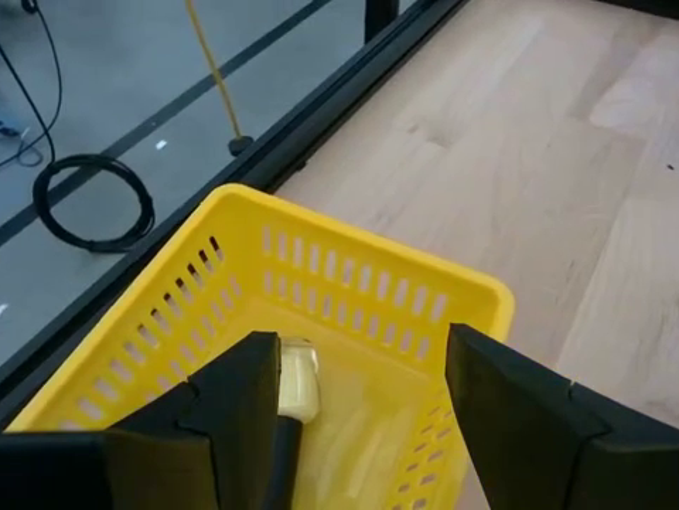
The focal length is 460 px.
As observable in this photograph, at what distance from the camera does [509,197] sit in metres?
0.246

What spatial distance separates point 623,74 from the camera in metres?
0.311

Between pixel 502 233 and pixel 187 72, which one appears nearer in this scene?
pixel 502 233

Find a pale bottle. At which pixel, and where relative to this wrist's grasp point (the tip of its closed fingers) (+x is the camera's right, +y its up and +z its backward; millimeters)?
(296, 381), offset (-21, -26, -58)

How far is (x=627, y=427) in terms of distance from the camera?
2.44 inches

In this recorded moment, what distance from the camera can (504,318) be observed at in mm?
140

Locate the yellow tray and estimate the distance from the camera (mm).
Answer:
(344, 306), 182 mm

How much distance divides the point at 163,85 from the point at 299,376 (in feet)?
5.965

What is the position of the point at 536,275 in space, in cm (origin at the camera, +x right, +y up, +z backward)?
(9.2, -1.0, -21.8)

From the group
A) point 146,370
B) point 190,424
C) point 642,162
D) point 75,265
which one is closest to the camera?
point 190,424

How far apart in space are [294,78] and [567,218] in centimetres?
164.9

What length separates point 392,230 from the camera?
233mm

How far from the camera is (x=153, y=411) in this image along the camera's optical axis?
63 mm

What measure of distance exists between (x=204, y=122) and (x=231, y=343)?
1538 mm

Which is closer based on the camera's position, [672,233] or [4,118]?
[672,233]

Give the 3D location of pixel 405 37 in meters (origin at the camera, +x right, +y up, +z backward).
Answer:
(0.044, 0.148, -0.314)

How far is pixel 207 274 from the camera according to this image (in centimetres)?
17.2

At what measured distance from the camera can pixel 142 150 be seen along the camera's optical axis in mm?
1501

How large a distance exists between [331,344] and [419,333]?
4.0 centimetres
